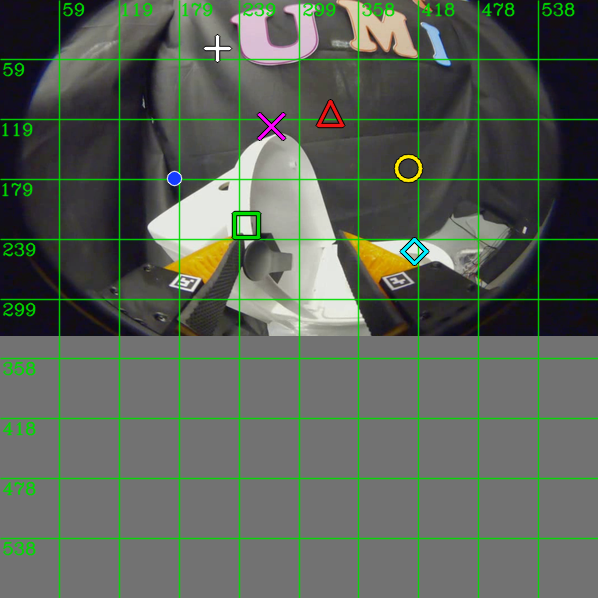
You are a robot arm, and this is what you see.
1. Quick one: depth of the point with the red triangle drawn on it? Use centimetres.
58.8
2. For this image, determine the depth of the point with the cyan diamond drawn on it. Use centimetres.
40.7
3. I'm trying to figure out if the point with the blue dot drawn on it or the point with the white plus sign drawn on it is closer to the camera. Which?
point with the white plus sign drawn on it
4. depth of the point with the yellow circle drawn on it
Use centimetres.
71.1
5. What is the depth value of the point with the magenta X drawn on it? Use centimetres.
58.0
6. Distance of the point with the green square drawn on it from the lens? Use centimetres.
15.1
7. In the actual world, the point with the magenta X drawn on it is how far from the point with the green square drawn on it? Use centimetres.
48.1
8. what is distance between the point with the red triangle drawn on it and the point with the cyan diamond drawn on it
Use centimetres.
57.4
